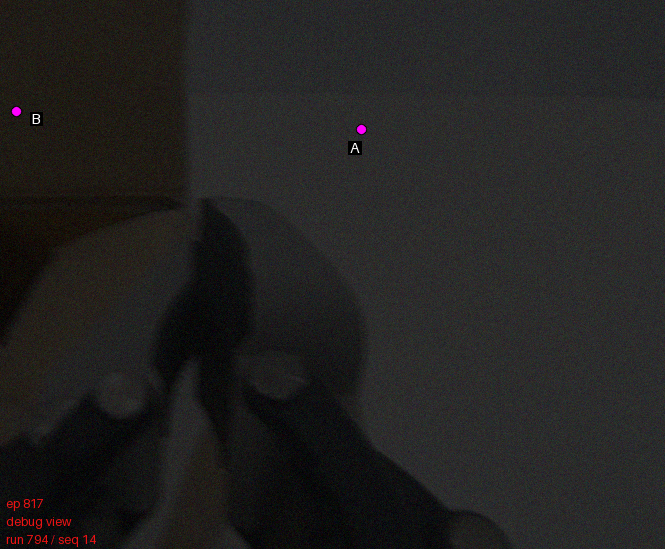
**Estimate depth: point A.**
Approximately 50.4 centimeters.

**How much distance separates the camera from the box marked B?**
Approximately 28.5 centimeters.

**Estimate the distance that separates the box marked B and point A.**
Approximately 29.6 centimeters.

